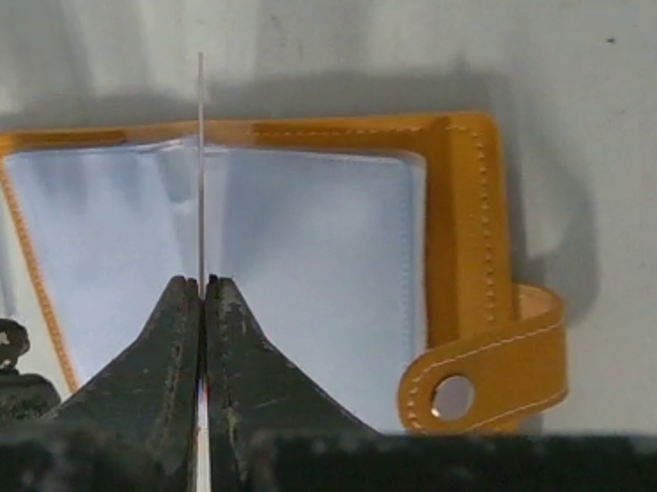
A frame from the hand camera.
### Say the depth of the spot at pixel (643, 87).
roughly 0.157 meters

### Along the viewing direction, how far away is the spot at pixel (255, 89)?
roughly 0.189 meters

### What's the camera's distance to the spot at pixel (629, 29)?
roughly 0.153 meters

### What depth does the camera see the spot at pixel (355, 169) at?
roughly 0.183 meters

### Farther one, the spot at pixel (186, 287) or the spot at pixel (328, 266)?
the spot at pixel (328, 266)

### So how far away from us is the spot at pixel (238, 324) in this picture?
roughly 0.115 meters

### distance the spot at pixel (328, 266) and the spot at pixel (643, 87)
roughly 0.082 meters

### Distance of the spot at pixel (255, 89) relative to the spot at pixel (238, 324)?
roughly 0.090 meters

